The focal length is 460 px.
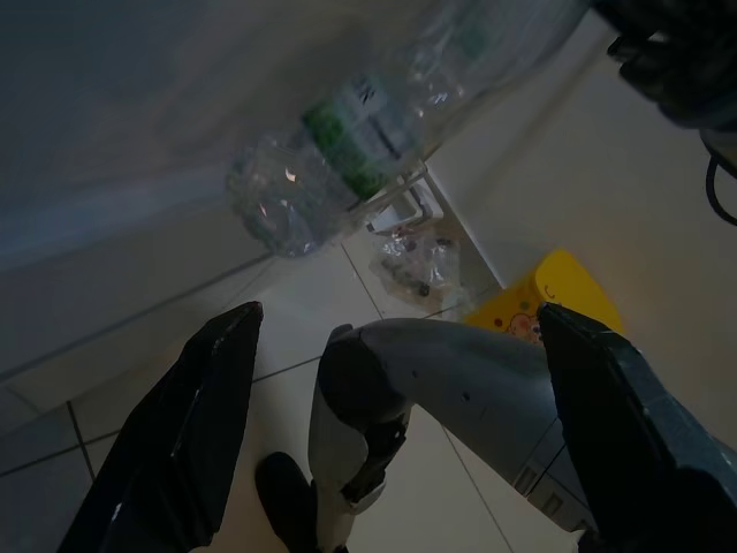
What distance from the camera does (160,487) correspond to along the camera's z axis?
68 millimetres

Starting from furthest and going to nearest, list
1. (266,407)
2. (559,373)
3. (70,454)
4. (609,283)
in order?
(609,283) > (266,407) > (70,454) > (559,373)

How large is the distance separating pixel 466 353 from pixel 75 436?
506 mm

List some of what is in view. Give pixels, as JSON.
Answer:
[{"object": "bottle", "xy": [346, 150]}]

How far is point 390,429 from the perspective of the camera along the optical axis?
15.81 inches

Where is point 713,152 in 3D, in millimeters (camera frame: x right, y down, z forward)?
(214, -77, 282)

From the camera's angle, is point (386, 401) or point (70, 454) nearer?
point (386, 401)

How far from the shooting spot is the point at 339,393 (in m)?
0.39

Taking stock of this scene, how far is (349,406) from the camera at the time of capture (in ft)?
1.27

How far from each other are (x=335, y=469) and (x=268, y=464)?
28.8 cm

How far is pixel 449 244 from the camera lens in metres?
1.13

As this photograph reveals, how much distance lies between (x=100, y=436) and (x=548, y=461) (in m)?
0.54

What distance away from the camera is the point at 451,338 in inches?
12.64

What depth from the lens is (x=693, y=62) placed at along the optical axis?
21.6 centimetres

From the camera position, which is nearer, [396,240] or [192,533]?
[192,533]

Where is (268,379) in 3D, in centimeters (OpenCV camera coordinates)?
(-16.3, 16.8, 75.3)

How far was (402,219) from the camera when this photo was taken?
111.8 cm

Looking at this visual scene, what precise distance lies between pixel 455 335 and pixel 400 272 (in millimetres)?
691
